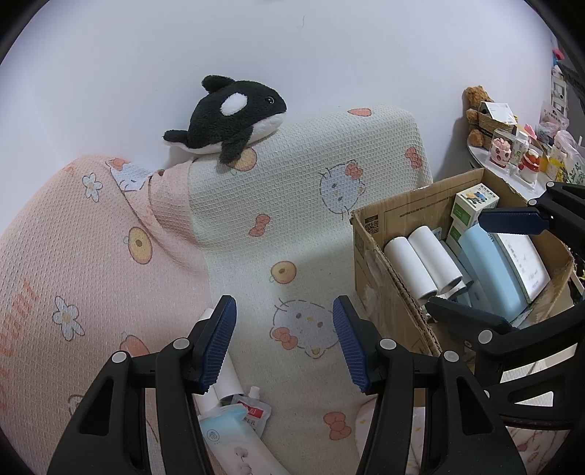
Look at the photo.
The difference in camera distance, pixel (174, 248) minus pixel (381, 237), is 11.2 cm.
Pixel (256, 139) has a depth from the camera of 35.1 cm.
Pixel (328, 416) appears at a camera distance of 25.8 cm.
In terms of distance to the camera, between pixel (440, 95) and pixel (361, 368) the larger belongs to pixel (440, 95).
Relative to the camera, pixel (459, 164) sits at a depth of 66.2 cm.
